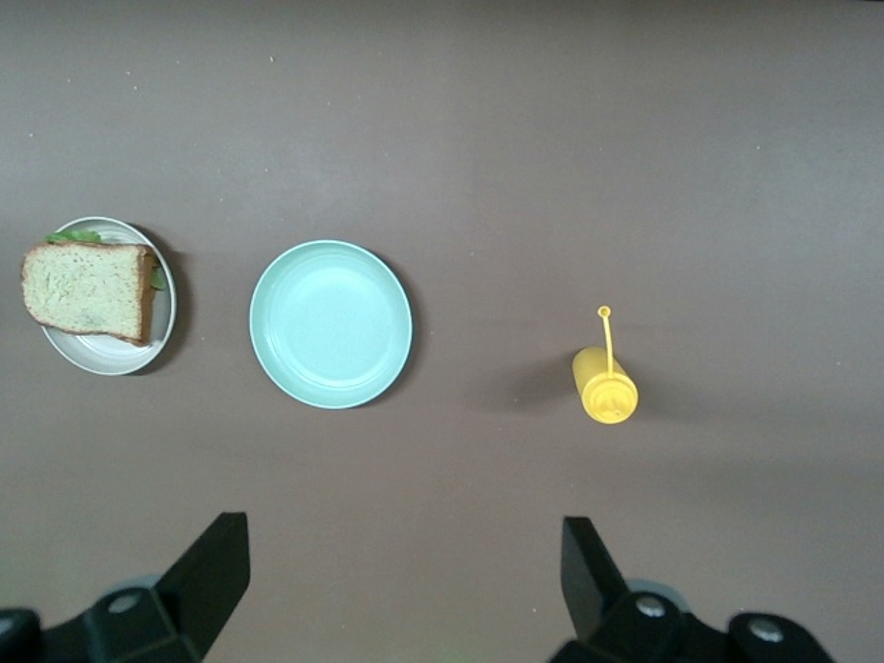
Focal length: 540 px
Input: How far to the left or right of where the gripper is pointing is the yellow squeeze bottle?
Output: Right 6.1 inches.
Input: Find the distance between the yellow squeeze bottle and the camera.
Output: 18.0 inches.
